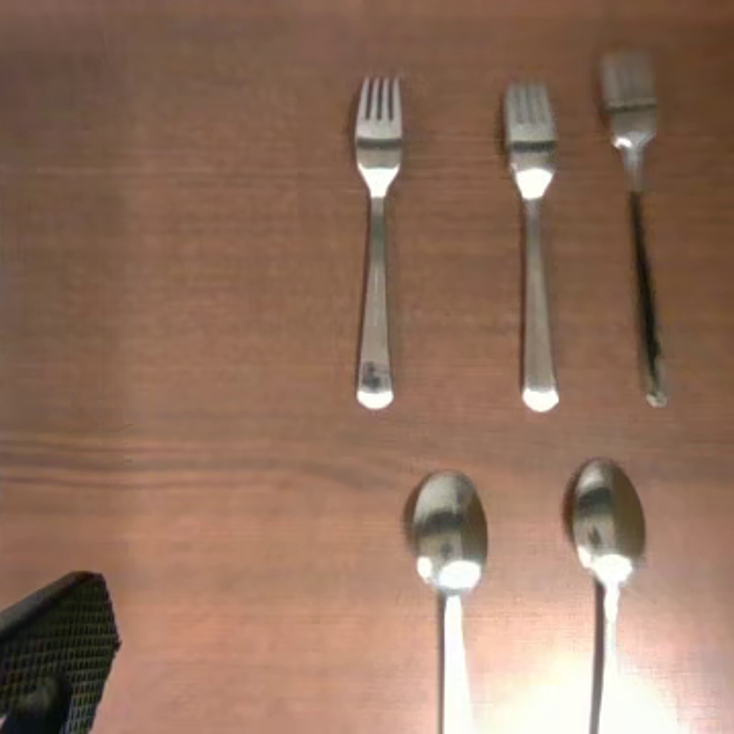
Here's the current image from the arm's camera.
[request] In the wrist view, how should the gripper be shifted to sit in line with the fork at (380, 90) (m)?
[reply] 0.027 left; 0.056 up
[request] Checking alignment with the spoon at (449, 522): does the arm go left or right?
[reply] right
[request] What is the depth gap between the gripper fingertips and the fork at (380, 90), along the approach direction only (m)?
[reply] 0.350
[request] Approach-axis distance from fingertips to the spoon at (449, 522), please. [m]
[reply] 0.232
